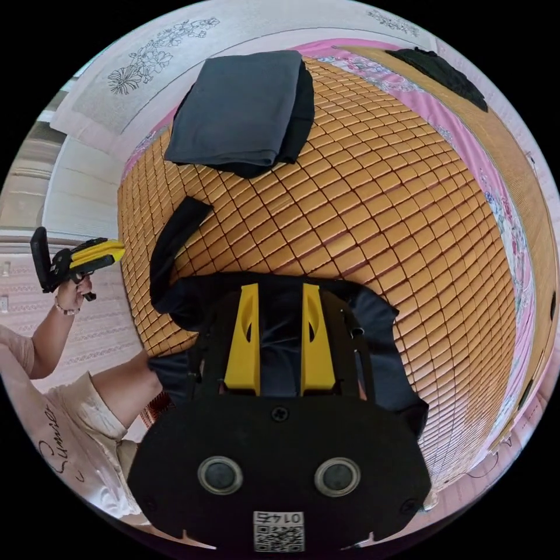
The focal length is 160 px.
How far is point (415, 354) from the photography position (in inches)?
7.49

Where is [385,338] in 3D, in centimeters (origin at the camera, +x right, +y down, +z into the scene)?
(14.9, 7.5, 19.8)

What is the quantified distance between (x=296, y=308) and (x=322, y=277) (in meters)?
0.055

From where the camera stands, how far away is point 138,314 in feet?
1.097

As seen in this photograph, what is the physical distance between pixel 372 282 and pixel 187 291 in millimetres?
295

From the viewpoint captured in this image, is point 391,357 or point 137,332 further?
point 137,332

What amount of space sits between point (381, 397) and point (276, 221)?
32.6cm

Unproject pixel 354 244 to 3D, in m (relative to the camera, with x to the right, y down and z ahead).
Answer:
(0.100, -0.057, 0.206)

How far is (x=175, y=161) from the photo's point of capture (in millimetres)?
232

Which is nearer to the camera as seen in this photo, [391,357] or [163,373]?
[391,357]

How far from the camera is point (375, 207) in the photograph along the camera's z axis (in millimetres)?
196

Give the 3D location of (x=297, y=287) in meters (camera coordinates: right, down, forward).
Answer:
(0.023, 0.003, 0.224)

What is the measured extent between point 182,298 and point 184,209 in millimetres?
173

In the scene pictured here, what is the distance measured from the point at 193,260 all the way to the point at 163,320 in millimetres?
162

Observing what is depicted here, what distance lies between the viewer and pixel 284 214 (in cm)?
22.8

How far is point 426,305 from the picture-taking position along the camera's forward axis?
0.605 ft

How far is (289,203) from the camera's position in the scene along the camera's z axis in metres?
0.225

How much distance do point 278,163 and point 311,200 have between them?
3.65 inches

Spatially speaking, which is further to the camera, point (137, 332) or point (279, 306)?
point (137, 332)

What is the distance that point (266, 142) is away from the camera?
18.7cm

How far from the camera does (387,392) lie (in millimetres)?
196
